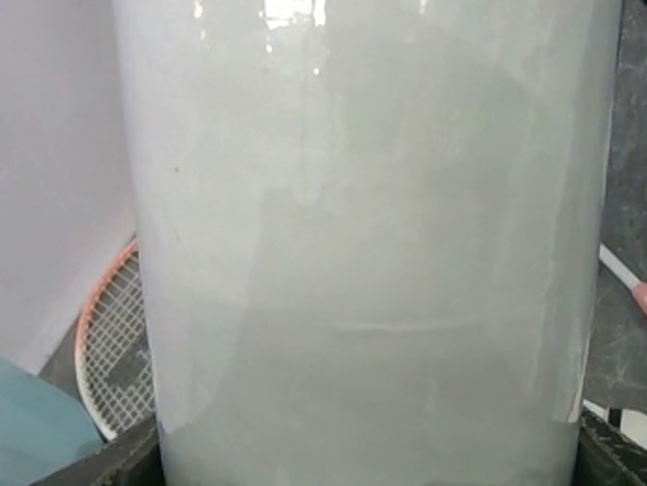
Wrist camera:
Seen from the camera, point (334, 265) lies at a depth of 8.1 centimetres.
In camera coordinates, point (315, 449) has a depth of 8.5 centimetres.
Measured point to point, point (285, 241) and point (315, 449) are 2.5 centimetres apart.
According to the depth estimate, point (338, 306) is 8.2 centimetres from the camera.
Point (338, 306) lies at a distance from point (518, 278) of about 2.2 centimetres.
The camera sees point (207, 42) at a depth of 8.2 centimetres.
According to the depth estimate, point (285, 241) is 8.1 centimetres from the camera.
